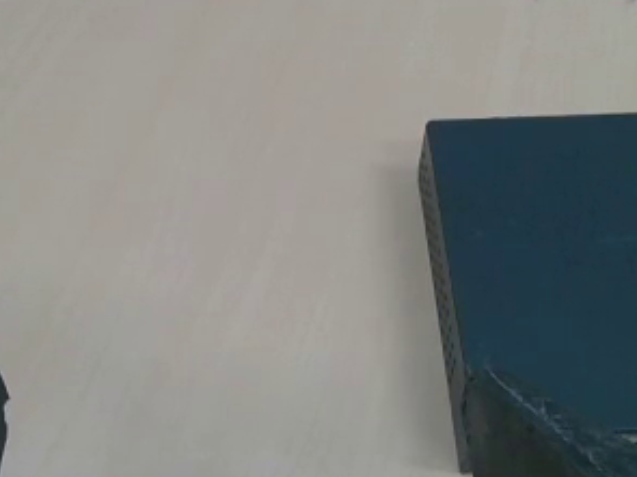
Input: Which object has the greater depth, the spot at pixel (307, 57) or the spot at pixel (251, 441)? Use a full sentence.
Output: Between the spot at pixel (251, 441) and the spot at pixel (307, 57), the one that lies farther from the camera is the spot at pixel (307, 57).
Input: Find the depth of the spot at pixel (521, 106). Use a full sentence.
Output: From where the picture was taken, the spot at pixel (521, 106) is about 29 centimeters away.
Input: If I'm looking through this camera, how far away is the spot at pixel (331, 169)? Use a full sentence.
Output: The spot at pixel (331, 169) has a depth from the camera of 27 centimeters.
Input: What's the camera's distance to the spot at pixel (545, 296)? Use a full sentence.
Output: The spot at pixel (545, 296) has a depth from the camera of 21 centimeters.
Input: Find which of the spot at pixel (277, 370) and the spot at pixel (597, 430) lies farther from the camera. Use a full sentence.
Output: Of the spot at pixel (277, 370) and the spot at pixel (597, 430), the one sitting further away is the spot at pixel (277, 370).
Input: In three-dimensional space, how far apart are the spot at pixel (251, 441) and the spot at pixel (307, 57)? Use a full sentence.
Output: The real-world distance between the spot at pixel (251, 441) and the spot at pixel (307, 57) is approximately 14 centimeters.
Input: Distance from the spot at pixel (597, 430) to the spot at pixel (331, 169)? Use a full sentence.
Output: The 3D distance between the spot at pixel (331, 169) and the spot at pixel (597, 430) comes to 17 centimeters.
